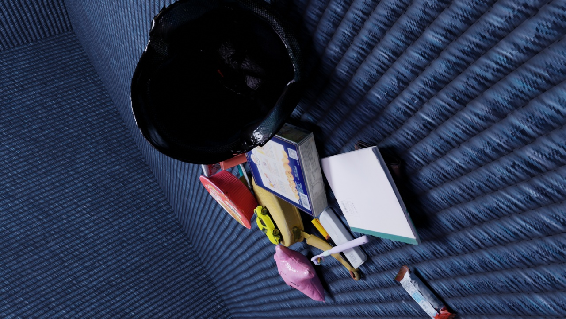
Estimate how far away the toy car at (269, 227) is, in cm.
97.8
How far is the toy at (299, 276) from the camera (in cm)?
101.2
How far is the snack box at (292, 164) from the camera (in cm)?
79.2
